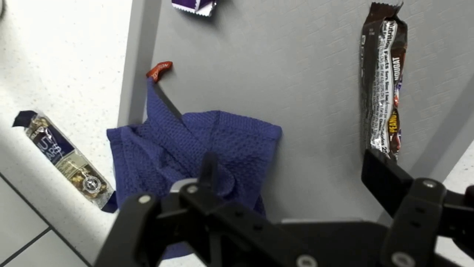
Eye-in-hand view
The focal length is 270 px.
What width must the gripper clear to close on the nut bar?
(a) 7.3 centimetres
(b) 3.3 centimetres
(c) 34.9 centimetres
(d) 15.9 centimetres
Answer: b
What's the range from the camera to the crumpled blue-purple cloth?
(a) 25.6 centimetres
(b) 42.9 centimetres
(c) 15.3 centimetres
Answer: a
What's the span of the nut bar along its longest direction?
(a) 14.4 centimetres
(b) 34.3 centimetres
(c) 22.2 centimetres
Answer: a
